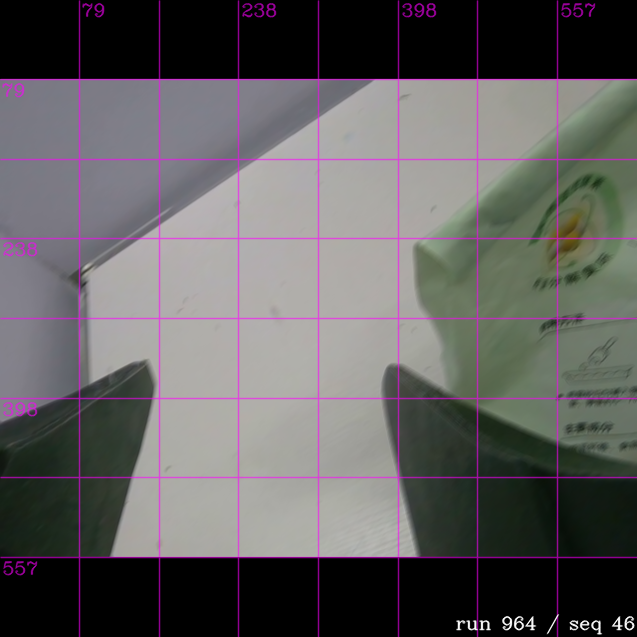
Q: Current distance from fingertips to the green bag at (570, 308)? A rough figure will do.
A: About 0.14 m.
